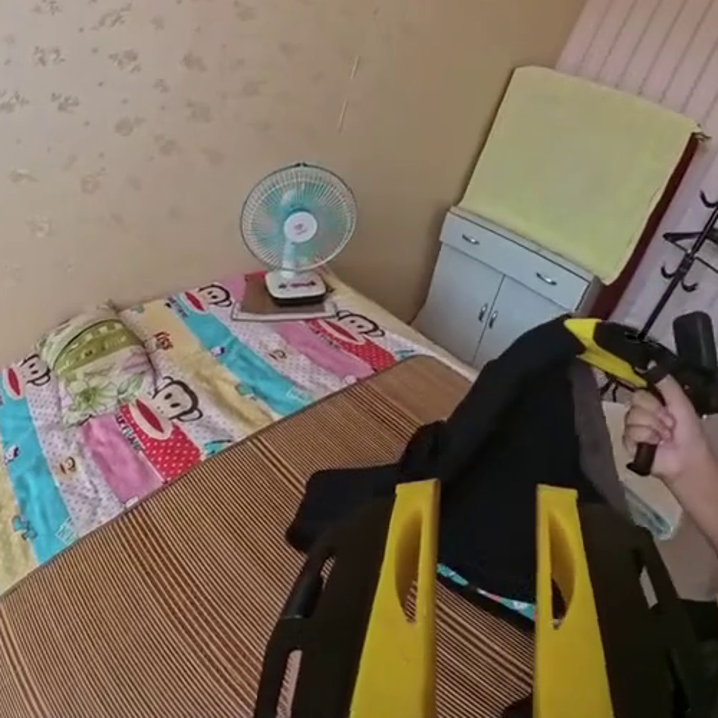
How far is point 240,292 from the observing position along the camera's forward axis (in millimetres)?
1519

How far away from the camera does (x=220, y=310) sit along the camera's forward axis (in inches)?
54.97

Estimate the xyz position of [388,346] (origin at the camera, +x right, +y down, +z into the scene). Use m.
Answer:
(0.089, -0.038, 1.291)

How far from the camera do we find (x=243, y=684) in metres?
0.469

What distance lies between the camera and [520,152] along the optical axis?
197.4 cm

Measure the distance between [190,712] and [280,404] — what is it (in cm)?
69.8

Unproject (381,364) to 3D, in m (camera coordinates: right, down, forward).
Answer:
(0.064, 0.014, 1.205)

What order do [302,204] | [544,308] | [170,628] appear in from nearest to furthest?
[170,628]
[302,204]
[544,308]

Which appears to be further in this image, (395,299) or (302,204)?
(395,299)

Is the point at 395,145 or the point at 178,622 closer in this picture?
the point at 178,622

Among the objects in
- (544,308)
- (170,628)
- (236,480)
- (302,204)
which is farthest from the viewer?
(544,308)

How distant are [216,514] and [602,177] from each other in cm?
210.1

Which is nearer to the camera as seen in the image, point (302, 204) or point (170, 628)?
point (170, 628)

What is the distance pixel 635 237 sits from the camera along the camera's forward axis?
65.18 inches

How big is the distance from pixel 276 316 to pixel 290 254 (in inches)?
8.20

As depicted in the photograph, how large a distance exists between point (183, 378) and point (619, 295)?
6.817 ft

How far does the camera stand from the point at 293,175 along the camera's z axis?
1268 millimetres

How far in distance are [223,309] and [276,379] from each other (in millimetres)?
448

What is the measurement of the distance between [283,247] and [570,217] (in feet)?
4.565

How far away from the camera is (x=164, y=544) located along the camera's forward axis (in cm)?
66.4

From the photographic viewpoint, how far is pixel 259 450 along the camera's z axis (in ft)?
2.874

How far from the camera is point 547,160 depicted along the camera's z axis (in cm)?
188.2

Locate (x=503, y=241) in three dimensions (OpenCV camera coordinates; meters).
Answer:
(0.691, -0.633, 2.012)
